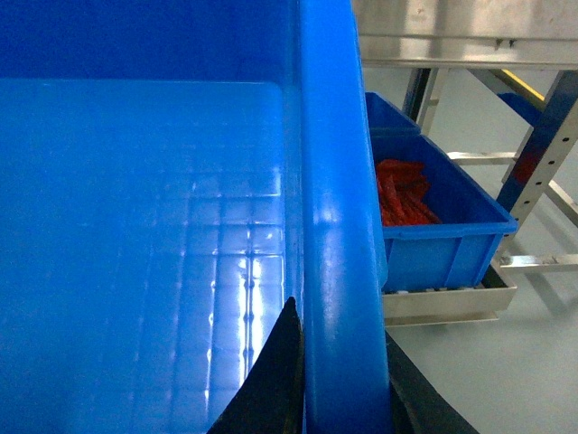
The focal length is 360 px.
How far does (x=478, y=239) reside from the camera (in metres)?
0.739

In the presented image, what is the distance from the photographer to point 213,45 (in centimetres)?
25.9

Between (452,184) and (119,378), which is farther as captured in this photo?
(452,184)

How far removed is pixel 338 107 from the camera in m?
0.092

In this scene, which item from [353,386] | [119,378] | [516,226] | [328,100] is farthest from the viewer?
[516,226]

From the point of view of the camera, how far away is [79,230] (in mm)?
244

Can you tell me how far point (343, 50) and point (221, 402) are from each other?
7.44 inches

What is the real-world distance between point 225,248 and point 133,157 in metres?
0.101

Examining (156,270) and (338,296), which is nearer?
(338,296)

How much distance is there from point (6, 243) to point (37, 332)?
67 millimetres

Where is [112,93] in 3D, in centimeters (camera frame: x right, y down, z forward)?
(-14.4, -10.2, 28.2)

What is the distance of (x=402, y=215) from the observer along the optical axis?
2.955 feet

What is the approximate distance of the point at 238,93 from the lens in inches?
11.38

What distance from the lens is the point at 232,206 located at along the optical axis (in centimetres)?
25.7

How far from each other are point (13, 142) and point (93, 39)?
0.316 feet

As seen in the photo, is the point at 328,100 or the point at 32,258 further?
the point at 32,258

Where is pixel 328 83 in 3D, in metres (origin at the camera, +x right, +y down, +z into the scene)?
(0.008, -0.036, 0.094)

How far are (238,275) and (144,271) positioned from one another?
2.42 inches

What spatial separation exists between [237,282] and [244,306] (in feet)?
0.055

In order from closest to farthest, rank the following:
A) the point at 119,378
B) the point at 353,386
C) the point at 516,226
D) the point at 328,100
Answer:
the point at 353,386 → the point at 328,100 → the point at 119,378 → the point at 516,226

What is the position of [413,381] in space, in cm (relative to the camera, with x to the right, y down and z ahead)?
(2.2, 3.0, 6.8)

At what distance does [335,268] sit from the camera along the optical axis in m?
0.077

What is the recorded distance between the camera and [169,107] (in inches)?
11.11
